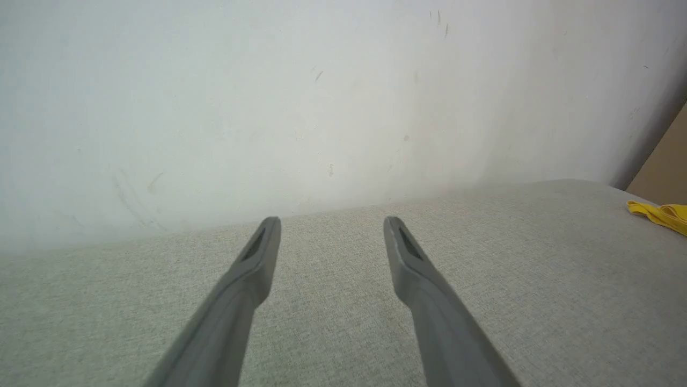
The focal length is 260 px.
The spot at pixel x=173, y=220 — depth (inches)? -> 13.4 in
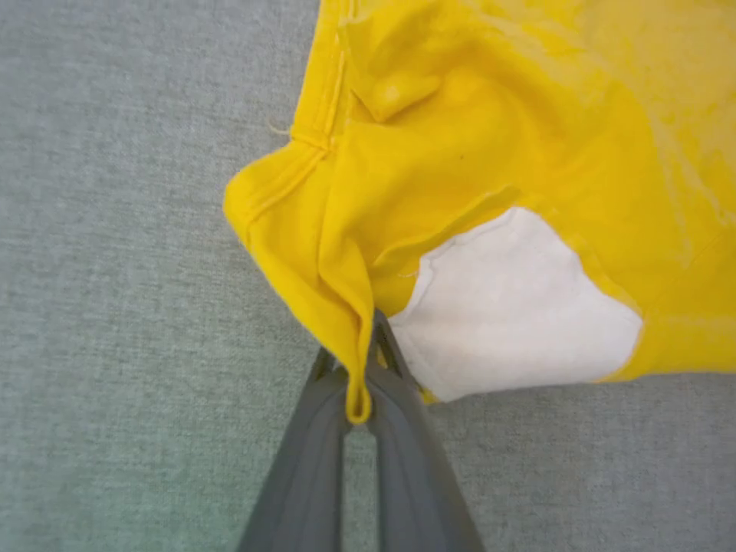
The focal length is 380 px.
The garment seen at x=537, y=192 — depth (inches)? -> 4.9 in
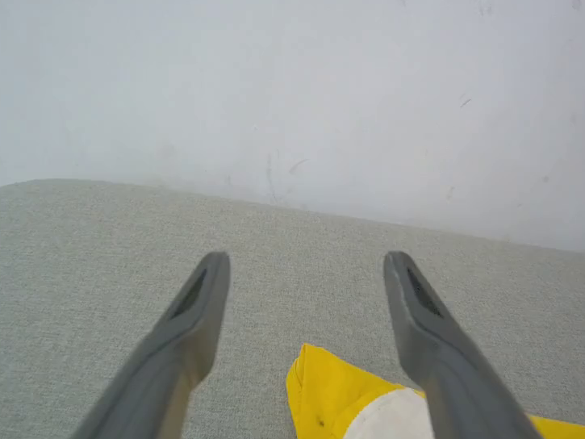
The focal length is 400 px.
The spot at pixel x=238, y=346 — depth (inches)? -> 10.3 in
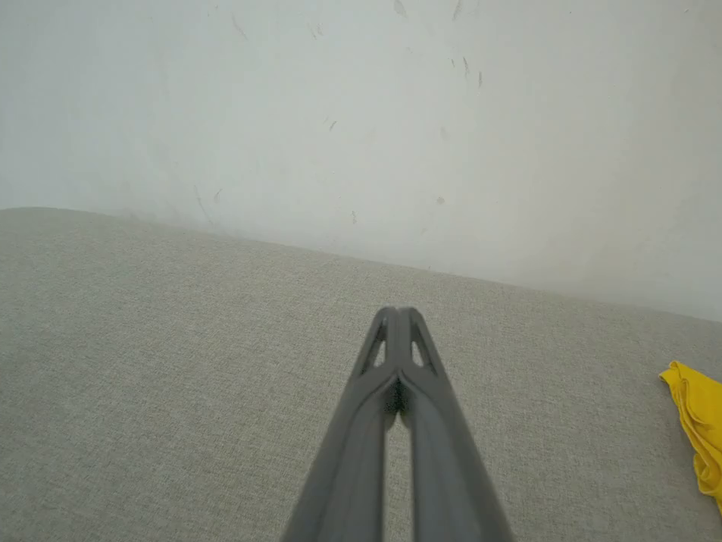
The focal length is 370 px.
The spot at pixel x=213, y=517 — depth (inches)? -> 8.0 in
